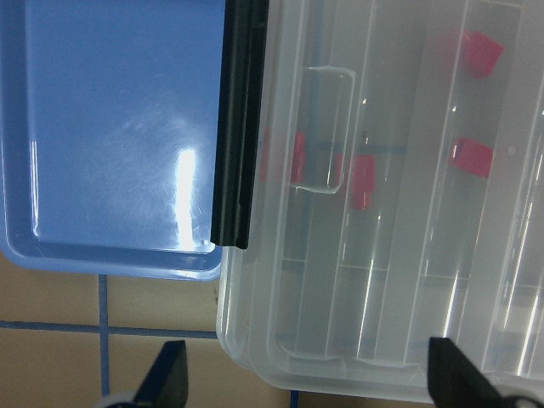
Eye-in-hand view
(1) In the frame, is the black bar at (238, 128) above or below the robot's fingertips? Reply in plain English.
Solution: In the frame, the black bar at (238, 128) is above the robot's fingertips.
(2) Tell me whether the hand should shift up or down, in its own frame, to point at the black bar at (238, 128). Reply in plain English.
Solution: In the gripper frame, pointing straight at the black bar at (238, 128) requires the gripper to move up.
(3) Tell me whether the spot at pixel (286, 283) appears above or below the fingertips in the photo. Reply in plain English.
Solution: The spot at pixel (286, 283) appears above the fingertips in the photo.
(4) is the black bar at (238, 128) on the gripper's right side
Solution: Nope
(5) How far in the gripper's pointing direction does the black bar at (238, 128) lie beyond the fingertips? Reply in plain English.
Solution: Along where the gripper points, the separation between its tips and the black bar at (238, 128) is 0.110m.
